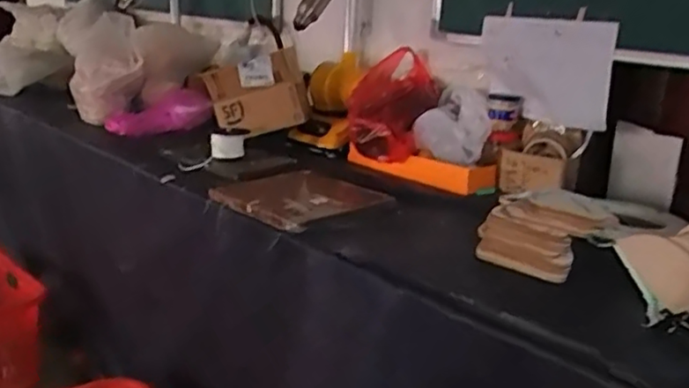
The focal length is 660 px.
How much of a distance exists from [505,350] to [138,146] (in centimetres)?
112.3

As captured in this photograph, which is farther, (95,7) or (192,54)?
(95,7)

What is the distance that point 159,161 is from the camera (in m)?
1.507

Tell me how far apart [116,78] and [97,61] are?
0.241 feet

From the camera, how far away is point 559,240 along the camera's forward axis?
891 mm

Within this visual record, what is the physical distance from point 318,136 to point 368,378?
0.755m

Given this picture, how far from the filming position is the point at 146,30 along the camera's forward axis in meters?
2.027

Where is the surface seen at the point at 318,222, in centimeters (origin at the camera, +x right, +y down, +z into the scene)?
(-4.2, 4.7, 107.7)

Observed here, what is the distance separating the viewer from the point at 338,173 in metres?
1.542

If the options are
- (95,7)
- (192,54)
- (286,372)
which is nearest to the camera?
(286,372)

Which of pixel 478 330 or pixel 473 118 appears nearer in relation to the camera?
pixel 478 330

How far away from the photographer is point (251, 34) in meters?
2.042

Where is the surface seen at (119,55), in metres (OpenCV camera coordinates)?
(-0.589, -0.363, 1.724)

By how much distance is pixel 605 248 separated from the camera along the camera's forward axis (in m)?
0.888

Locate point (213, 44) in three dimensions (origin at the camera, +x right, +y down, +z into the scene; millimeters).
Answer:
(-397, -453, 2001)

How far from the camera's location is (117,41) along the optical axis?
1.754 meters

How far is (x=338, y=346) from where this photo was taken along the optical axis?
3.430 ft

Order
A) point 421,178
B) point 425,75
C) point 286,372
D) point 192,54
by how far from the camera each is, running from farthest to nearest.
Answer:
point 192,54 → point 425,75 → point 421,178 → point 286,372

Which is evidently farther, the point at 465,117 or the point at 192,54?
the point at 192,54

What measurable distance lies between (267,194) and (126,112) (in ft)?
2.470

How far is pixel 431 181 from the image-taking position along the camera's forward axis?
1.403 m

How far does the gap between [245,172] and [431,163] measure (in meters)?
0.389

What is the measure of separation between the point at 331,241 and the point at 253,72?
2.083 feet
